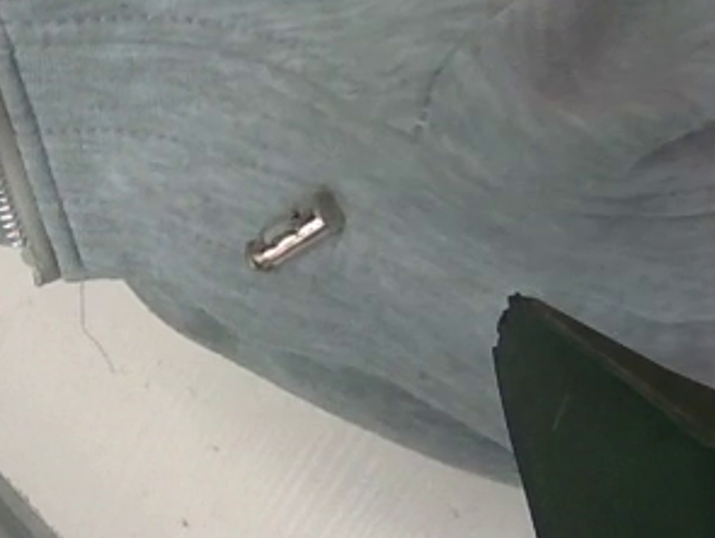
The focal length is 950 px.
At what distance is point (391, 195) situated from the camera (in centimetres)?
19.0

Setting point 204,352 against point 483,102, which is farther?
point 204,352

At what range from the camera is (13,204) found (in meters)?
0.206

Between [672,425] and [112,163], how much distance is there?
0.141 m

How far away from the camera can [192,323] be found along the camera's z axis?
0.231 metres

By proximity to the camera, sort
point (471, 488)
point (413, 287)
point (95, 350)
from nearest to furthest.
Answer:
point (413, 287), point (471, 488), point (95, 350)

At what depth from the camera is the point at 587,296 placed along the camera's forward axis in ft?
0.636

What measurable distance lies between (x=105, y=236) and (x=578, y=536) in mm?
132

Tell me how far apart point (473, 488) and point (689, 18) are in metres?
0.163

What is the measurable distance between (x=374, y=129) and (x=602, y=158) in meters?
0.042

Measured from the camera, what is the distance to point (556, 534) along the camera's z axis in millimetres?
130

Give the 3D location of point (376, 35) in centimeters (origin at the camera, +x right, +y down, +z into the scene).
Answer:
(0.3, -4.4, 17.5)

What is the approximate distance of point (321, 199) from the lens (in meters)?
0.196

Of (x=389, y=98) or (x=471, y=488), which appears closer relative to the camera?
(x=389, y=98)

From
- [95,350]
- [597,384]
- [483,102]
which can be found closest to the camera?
[597,384]

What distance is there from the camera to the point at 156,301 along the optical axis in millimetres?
231

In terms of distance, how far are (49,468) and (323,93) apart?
0.236m

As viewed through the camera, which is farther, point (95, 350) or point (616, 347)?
point (95, 350)

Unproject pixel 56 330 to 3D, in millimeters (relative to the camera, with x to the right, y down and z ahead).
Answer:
(-119, 25, 364)

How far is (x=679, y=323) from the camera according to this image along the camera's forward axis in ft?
0.649

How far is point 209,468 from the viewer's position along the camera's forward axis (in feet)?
1.082

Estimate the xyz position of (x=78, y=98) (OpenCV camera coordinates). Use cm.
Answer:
(-5.9, -3.6, 19.3)
